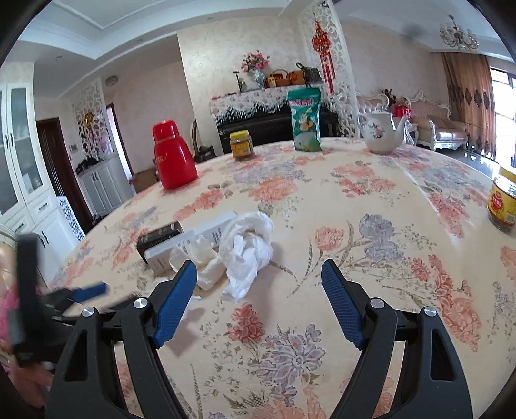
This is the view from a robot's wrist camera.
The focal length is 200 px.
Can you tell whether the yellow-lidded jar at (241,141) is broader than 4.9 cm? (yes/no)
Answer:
Yes
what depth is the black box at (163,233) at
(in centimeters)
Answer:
Roughly 30.1 cm.
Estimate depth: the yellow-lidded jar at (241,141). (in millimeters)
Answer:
The depth is 728 mm.
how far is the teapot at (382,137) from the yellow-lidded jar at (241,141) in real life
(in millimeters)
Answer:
About 511 mm.
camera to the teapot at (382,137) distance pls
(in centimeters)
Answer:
Roughly 51.3 cm.
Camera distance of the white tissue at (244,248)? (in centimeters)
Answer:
I'd estimate 20.7 cm.
